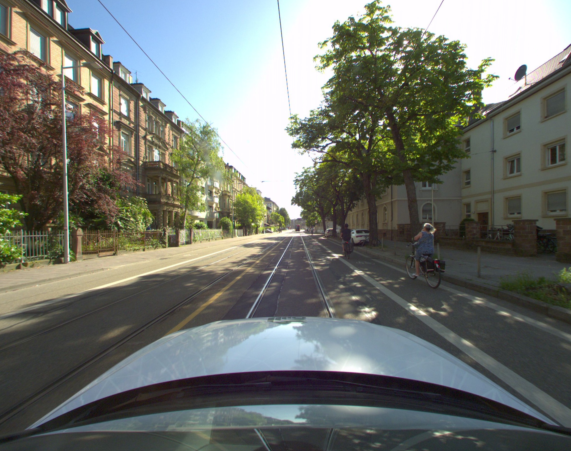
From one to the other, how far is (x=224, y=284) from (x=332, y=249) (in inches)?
476

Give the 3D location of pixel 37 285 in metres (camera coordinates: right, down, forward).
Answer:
(-7.48, 1.79, 7.02)

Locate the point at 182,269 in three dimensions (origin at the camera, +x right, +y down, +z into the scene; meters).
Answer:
(-4.13, 1.72, 9.39)

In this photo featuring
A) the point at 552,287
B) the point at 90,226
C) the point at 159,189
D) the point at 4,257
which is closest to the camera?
the point at 552,287

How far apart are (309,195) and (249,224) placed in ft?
62.1

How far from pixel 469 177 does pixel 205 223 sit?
36946 mm

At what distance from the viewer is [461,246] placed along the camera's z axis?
45.8 feet

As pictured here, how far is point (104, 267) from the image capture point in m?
10.1

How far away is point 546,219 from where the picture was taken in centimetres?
1506

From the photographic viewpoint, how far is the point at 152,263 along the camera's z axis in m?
11.4

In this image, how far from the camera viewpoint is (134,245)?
15616 millimetres

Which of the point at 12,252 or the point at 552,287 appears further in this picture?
the point at 12,252

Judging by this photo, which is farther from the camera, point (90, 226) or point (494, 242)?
point (90, 226)

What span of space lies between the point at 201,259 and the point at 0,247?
7.03 metres

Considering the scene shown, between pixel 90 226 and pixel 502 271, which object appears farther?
pixel 90 226

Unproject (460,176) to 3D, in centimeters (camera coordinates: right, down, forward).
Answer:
(1648, -454, 2255)

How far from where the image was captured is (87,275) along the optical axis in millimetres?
8718

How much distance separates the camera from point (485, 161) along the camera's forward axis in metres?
19.8

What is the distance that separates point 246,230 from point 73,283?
1631 inches

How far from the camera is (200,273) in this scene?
843cm

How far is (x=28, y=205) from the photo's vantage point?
33.8 ft

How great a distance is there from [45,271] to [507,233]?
20183mm

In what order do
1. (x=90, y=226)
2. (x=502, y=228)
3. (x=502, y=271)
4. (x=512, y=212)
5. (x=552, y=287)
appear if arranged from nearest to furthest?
1. (x=552, y=287)
2. (x=502, y=271)
3. (x=502, y=228)
4. (x=90, y=226)
5. (x=512, y=212)
